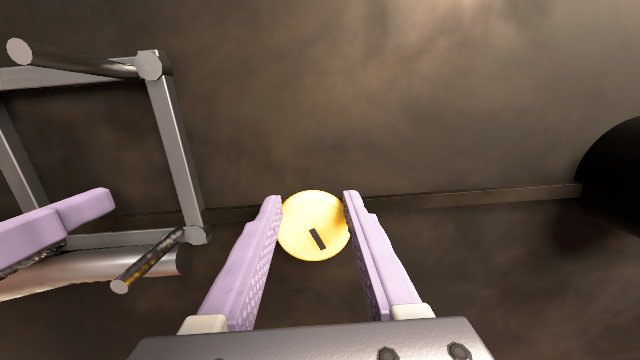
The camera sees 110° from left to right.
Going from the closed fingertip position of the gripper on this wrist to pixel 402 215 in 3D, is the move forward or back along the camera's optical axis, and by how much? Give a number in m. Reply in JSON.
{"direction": "forward", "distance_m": 0.028}

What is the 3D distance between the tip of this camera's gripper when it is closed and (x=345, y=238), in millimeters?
39

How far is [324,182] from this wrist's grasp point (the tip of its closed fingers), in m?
0.03

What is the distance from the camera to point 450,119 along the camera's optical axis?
6.75 inches

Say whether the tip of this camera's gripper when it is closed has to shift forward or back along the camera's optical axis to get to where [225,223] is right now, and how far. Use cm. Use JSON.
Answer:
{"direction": "forward", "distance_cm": 2.9}

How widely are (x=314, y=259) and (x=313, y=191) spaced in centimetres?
5.7

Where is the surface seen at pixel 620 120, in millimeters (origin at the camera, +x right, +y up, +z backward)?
(228, 45, -172)

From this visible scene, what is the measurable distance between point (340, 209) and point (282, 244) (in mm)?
54

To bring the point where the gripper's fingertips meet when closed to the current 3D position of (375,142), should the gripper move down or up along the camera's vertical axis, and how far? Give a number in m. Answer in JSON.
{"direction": "up", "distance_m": 0.046}

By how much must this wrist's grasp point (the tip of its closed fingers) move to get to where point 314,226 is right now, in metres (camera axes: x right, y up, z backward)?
(0.001, -0.018, -0.006)

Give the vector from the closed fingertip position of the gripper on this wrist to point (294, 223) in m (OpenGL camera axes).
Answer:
(-0.014, -0.016, -0.005)

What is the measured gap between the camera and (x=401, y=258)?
0.683 ft

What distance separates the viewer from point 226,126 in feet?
0.56

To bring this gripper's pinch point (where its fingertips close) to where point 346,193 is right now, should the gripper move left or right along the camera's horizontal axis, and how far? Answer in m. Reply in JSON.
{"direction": "right", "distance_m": 0.024}

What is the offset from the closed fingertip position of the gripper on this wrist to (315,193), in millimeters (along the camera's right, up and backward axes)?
(2, 7, 0)

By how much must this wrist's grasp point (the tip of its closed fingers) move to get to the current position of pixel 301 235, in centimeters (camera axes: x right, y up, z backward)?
(-0.9, -2.6, -0.8)

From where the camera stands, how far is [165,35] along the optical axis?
15.3cm

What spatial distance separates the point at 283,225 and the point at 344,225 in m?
0.05

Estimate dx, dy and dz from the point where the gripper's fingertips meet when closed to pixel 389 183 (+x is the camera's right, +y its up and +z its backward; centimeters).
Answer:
(6.2, 1.4, -1.9)

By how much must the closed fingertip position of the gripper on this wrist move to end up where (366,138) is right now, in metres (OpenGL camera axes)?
(0.041, 0.049, -0.008)
